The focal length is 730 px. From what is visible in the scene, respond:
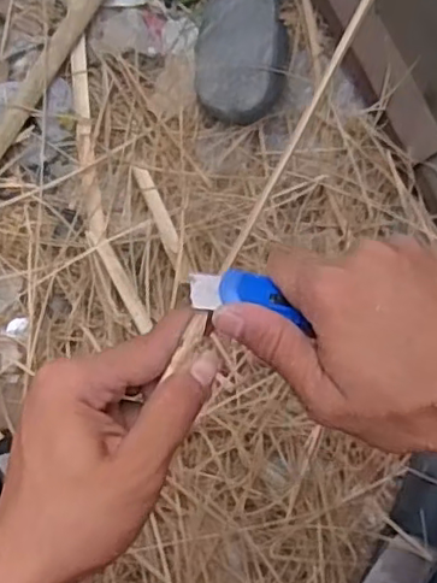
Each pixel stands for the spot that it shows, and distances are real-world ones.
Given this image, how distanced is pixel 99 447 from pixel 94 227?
0.583 m

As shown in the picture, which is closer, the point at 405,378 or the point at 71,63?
the point at 405,378

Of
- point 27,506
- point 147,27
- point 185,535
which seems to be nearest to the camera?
point 27,506

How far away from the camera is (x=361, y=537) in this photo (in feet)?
2.536

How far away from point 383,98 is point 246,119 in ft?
0.539

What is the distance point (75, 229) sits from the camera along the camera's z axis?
0.871 meters

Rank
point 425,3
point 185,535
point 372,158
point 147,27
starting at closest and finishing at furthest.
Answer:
point 185,535 < point 425,3 < point 372,158 < point 147,27

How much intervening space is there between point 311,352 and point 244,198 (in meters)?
0.586

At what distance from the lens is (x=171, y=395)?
1.076ft

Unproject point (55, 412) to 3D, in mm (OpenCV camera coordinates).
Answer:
(-70, 52, 313)

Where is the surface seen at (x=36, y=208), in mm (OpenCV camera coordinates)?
(-224, -101, 900)

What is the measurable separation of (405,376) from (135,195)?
622 mm

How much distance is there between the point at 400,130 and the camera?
868 mm

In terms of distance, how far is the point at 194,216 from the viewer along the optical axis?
86.0 centimetres

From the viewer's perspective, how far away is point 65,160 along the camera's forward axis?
36.81 inches

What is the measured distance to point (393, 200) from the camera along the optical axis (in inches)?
34.99

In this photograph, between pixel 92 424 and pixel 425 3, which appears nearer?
pixel 92 424

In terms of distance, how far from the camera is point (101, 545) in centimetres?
30.9

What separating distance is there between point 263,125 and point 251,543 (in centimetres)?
50.0

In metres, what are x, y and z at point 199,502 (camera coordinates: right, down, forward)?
(-0.020, 0.214, 0.738)

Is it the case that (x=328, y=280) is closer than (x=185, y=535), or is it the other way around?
(x=328, y=280)

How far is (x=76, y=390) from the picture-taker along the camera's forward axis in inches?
12.57

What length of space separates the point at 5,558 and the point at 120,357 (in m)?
0.098
